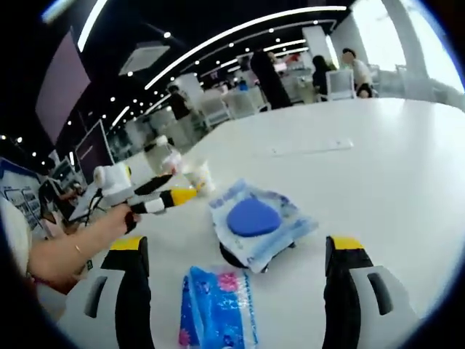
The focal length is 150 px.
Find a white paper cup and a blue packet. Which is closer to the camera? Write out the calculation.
White paper cup: at (196, 171), depth ~ 35.6 cm
Blue packet: at (229, 303), depth ~ 14.5 cm
Depths: 14.5 < 35.6
Closer: blue packet
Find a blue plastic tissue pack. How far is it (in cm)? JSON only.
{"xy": [256, 251], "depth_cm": 17.1}
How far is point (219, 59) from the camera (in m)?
4.434
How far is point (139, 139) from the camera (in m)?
4.412
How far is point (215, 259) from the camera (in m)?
0.222
